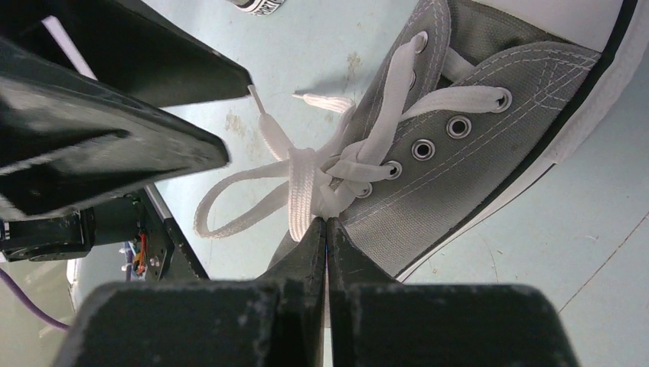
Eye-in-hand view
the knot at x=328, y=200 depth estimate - 5.7 inches
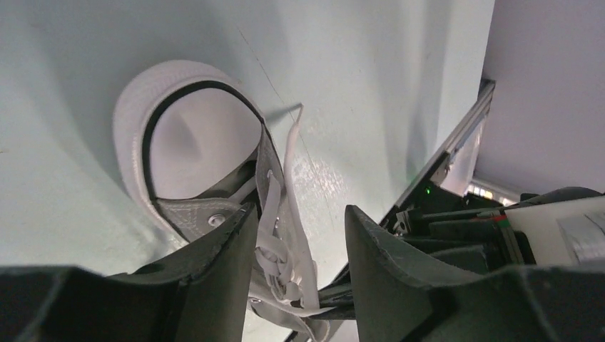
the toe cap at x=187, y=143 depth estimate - 5.8 inches
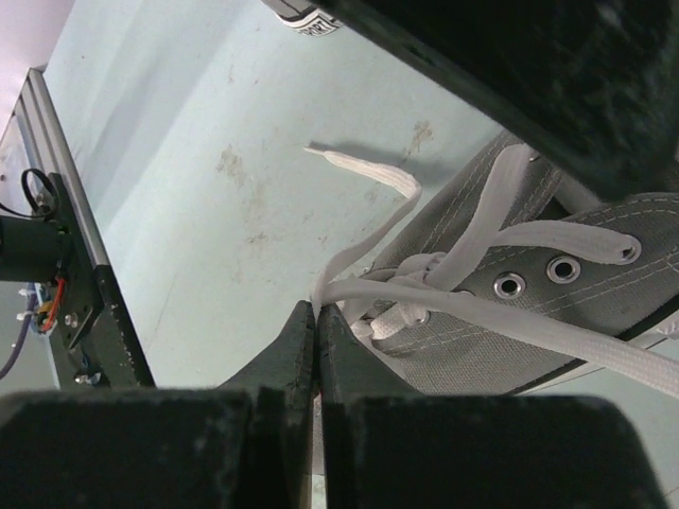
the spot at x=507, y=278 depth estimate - 5.9 inches
